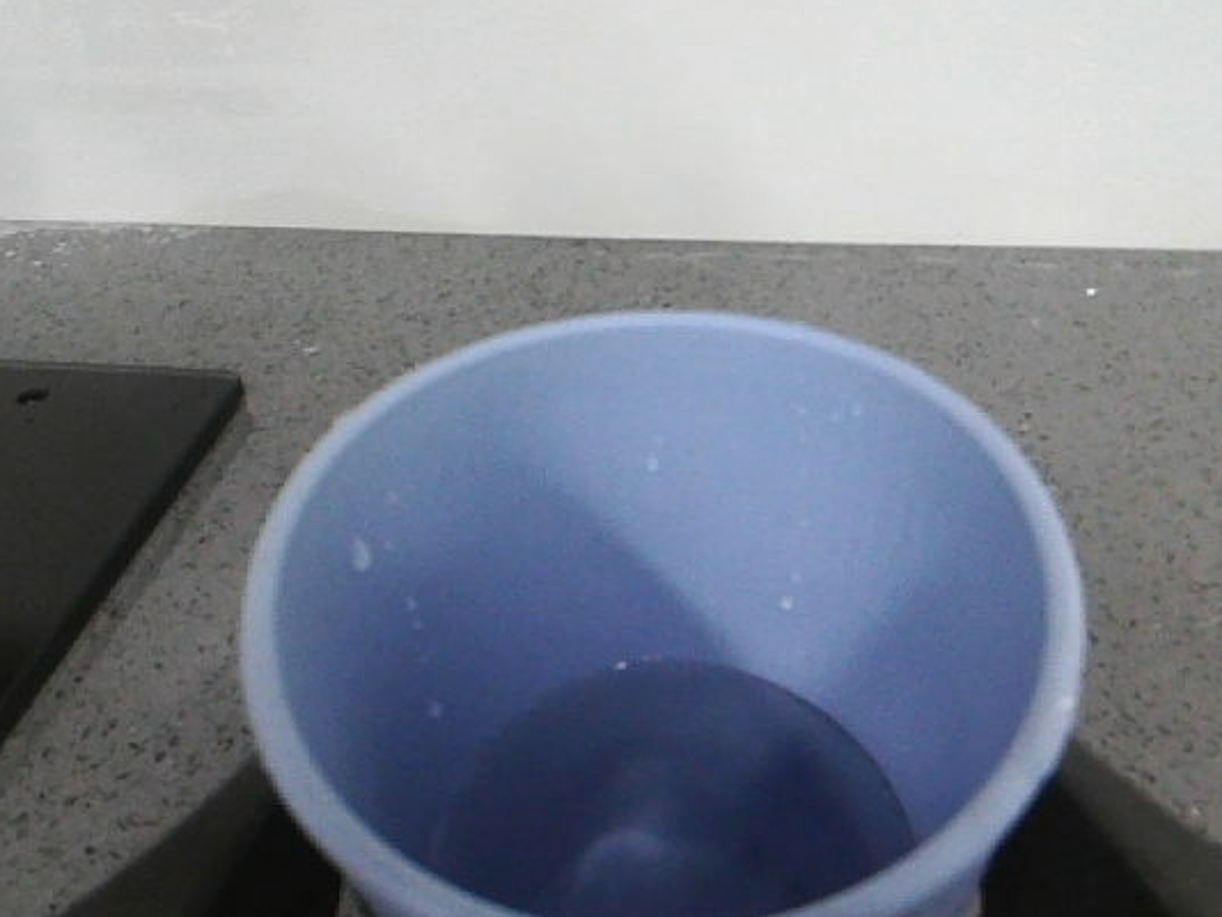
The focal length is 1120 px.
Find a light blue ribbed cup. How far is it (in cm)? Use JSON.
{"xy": [762, 498], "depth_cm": 14.8}
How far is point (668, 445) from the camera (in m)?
0.15
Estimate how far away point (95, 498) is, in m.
0.28
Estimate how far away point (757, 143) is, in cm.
37.3
